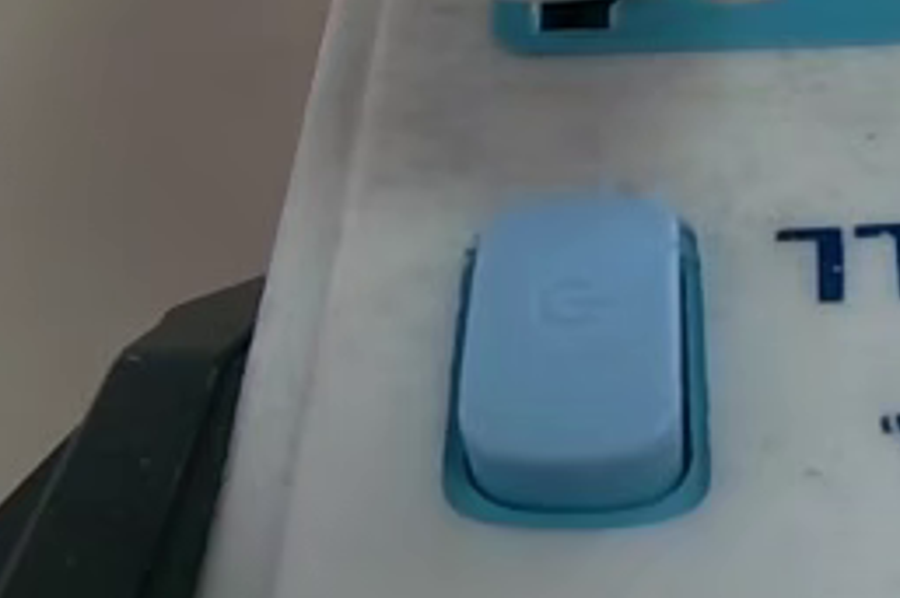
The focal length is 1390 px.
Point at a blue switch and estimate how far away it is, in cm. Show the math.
Pixel: (579, 347)
Opposite edges: (460, 358), (695, 358)
Apparent size = 695 - 460 = 235 px
Actual size ≈ 1.2 cm
Depth = focal length * actual size / apparent size = 1390 * 1.2 / 235 = 7.1 cm
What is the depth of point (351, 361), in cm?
7.4
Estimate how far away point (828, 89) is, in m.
0.086
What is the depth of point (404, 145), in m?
0.086
